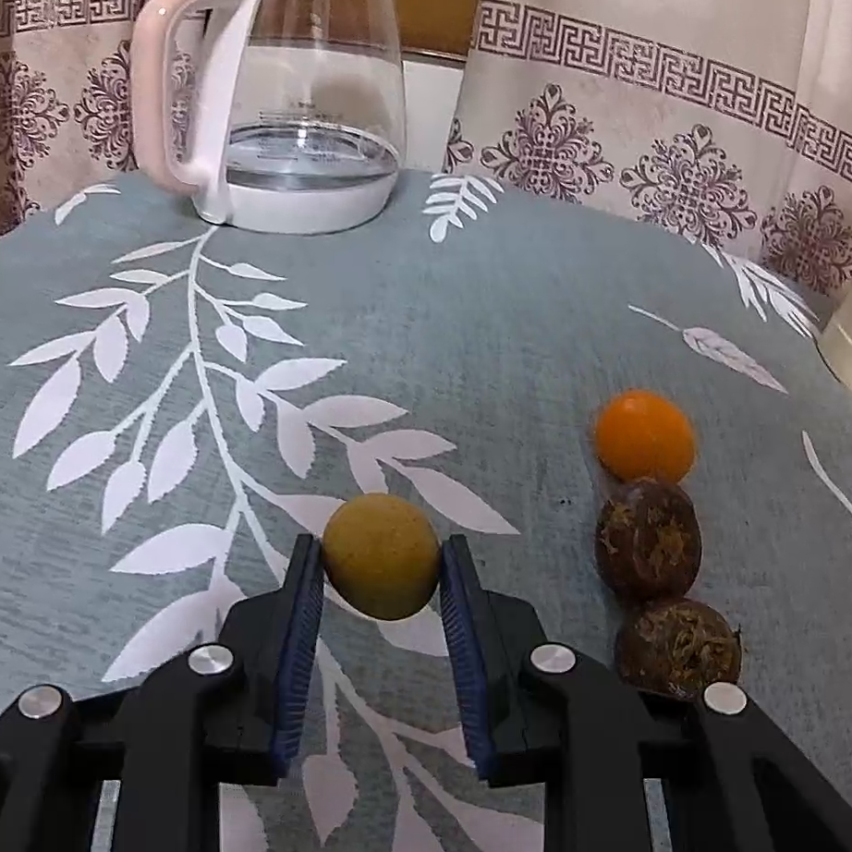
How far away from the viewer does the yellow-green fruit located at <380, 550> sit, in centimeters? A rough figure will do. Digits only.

11

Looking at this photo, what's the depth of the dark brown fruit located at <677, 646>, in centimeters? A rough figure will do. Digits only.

13

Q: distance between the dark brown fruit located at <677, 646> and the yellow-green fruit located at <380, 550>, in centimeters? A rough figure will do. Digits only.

9

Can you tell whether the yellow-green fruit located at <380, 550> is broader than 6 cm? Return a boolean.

False

